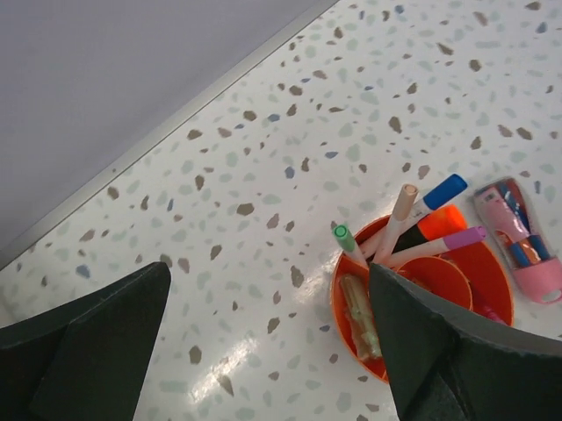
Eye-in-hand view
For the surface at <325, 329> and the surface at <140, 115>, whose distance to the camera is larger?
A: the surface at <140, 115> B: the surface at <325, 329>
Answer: A: the surface at <140, 115>
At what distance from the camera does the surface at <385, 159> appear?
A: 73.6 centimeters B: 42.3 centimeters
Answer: B: 42.3 centimeters
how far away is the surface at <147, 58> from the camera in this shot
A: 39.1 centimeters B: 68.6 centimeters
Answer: A: 39.1 centimeters
